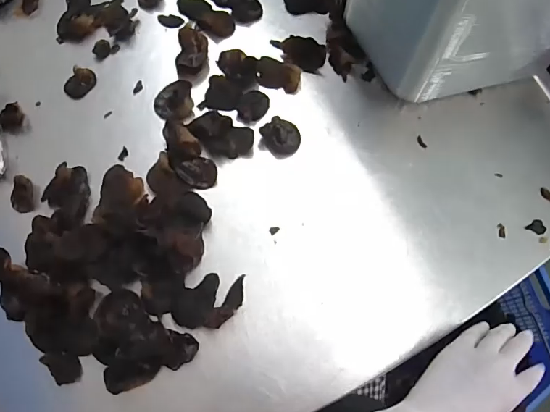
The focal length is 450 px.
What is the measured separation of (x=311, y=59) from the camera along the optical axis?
1.393 feet

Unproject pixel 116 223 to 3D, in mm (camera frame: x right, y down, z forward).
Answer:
(-129, 13, 348)

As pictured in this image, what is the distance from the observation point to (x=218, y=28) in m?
0.44

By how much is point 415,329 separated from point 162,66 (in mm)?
342

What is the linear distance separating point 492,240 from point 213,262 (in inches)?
10.54

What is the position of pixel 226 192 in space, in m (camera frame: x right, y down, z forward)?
(-0.043, -0.011, 0.390)

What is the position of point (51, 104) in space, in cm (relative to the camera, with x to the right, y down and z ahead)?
(-22.3, -11.5, 41.5)

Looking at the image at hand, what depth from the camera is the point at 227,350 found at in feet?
1.13

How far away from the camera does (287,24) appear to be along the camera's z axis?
461mm

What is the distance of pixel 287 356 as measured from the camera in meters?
0.34

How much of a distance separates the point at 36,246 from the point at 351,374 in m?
0.29

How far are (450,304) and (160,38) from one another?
1.253ft

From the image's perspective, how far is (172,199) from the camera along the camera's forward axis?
356mm

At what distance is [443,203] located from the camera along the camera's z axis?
404mm

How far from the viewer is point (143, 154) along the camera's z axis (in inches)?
15.49

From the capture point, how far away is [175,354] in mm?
324
